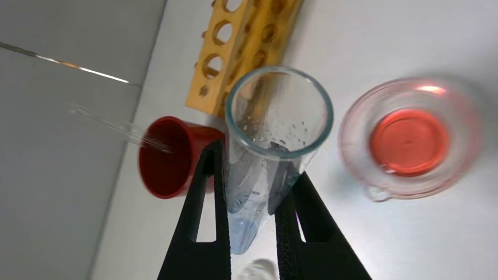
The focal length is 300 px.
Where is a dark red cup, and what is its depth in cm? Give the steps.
Position in the image: (166, 168)
Endpoints: (147, 189), (192, 123)
Apparent span = sqrt((192 - 147)^2 + (189 - 123)^2) = 80 px
Actual span: about 8.5 cm
Distance = focal length * actual span / apparent span = 300 * 8.5 / 80 = 31.9 cm
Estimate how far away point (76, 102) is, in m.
0.403
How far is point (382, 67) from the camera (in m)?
0.267
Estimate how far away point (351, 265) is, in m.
0.074
